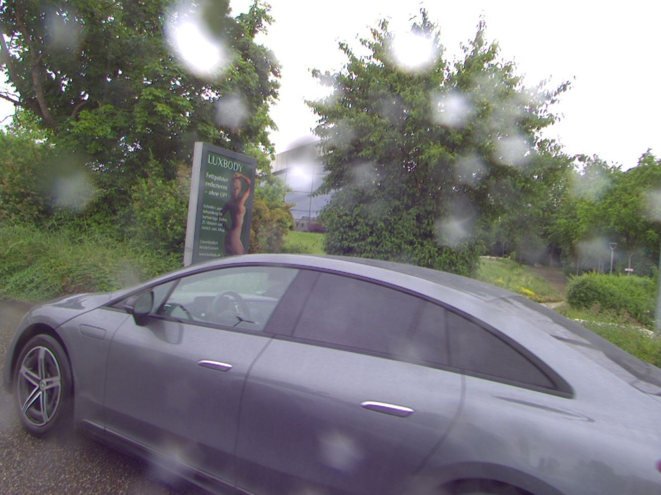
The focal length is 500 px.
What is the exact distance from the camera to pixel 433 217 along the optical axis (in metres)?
8.52

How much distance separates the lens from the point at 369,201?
7.74 m

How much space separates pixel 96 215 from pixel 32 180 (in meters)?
2.26

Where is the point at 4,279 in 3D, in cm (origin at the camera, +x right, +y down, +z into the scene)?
(-607, 58, 923)

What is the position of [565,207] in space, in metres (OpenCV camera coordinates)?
(28.92, -4.74, 62.01)

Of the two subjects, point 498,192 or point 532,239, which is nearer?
point 498,192

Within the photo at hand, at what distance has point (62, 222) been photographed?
11.2 metres

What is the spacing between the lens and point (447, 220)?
7.62 meters

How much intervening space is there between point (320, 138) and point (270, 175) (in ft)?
52.1

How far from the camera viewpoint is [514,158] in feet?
25.1

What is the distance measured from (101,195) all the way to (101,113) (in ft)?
5.70

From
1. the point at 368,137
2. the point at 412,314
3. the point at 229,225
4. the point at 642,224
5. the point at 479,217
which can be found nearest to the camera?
the point at 412,314

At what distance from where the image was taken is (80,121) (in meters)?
10.8

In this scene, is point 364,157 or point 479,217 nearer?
point 364,157

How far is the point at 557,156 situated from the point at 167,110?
7.10 meters

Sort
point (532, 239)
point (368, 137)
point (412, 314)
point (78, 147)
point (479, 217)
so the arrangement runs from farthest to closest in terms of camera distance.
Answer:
point (532, 239)
point (78, 147)
point (479, 217)
point (368, 137)
point (412, 314)

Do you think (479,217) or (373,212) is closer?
(373,212)

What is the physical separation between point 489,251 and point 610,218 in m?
37.3

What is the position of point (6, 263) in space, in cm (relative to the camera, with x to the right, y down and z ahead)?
(-612, 29, 936)

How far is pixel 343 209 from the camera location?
307 inches

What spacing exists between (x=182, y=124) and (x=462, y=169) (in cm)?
571

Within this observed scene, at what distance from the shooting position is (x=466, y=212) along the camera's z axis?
7905mm

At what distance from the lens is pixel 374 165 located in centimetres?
783
